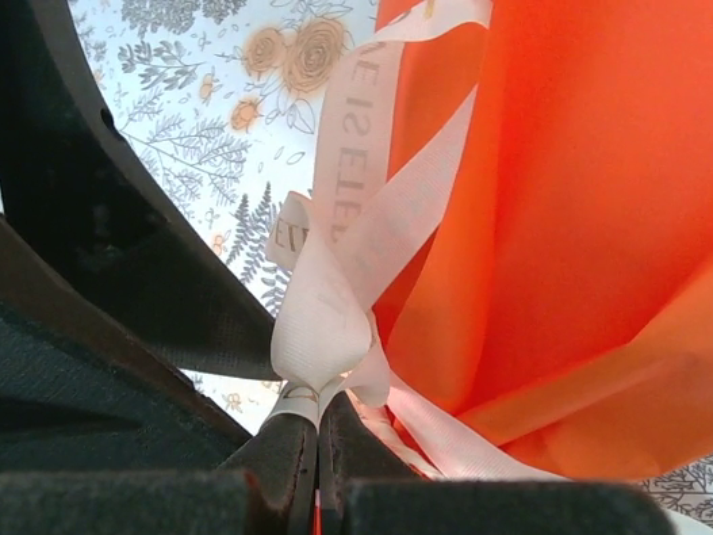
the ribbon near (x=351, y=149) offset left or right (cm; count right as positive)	0.9
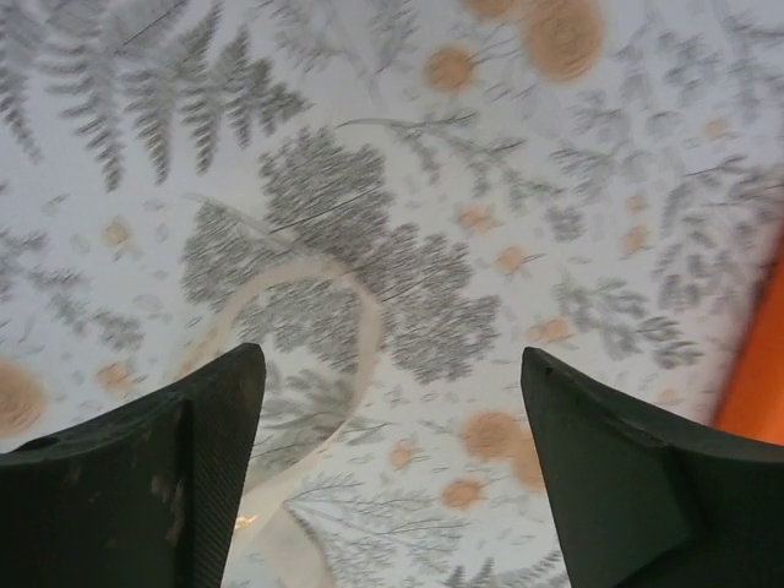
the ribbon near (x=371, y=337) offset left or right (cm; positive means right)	-1.0
